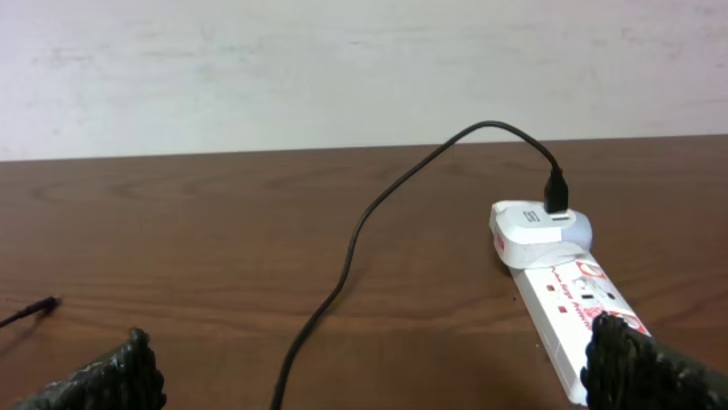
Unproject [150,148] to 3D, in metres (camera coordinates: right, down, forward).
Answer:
(-0.315, -0.082, 0.633)

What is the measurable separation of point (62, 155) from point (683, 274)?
782mm

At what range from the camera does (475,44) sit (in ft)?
1.82

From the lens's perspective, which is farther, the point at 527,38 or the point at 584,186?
the point at 527,38

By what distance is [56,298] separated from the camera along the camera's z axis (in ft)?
1.21

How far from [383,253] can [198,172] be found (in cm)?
30.7

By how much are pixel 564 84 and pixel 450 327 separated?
0.41 meters

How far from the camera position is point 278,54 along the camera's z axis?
564mm

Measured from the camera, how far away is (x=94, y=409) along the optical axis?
7.2 cm

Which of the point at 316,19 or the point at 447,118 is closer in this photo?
the point at 316,19

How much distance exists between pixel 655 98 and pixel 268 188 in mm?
526

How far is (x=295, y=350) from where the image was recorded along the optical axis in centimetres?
30.8

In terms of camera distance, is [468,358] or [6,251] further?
[6,251]

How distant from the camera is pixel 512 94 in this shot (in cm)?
58.4

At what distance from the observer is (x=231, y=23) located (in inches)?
21.51

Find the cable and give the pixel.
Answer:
(338, 286)

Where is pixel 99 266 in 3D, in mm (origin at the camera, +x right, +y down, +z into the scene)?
(-253, 59, 408)

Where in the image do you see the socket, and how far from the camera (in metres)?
[566, 305], 0.296 metres

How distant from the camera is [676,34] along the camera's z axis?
542 mm
